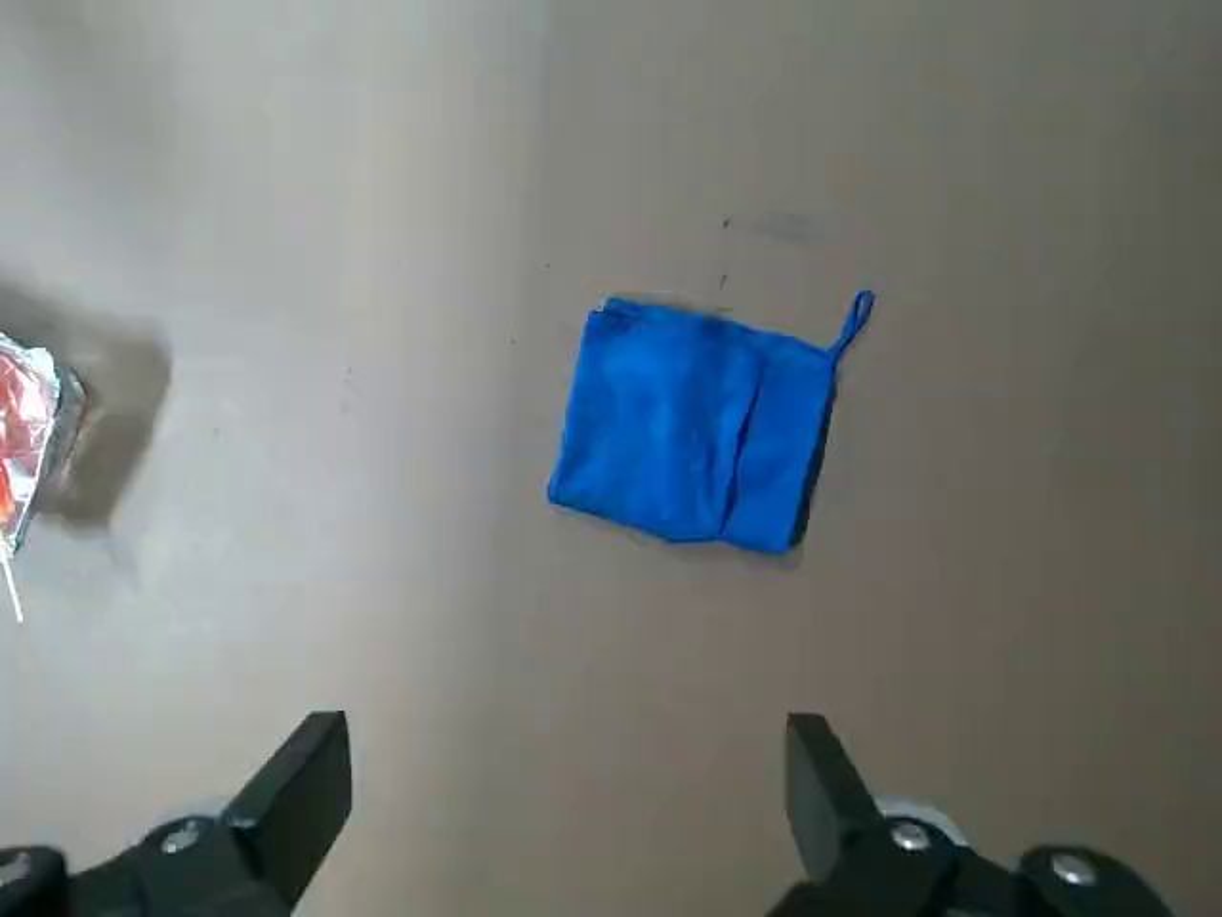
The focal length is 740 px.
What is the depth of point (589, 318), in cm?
49.4
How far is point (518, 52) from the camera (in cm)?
48.0
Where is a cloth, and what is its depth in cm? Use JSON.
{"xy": [697, 415], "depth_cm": 49.1}
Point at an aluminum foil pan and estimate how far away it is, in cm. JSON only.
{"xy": [41, 390], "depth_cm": 50.9}
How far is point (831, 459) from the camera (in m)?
0.501
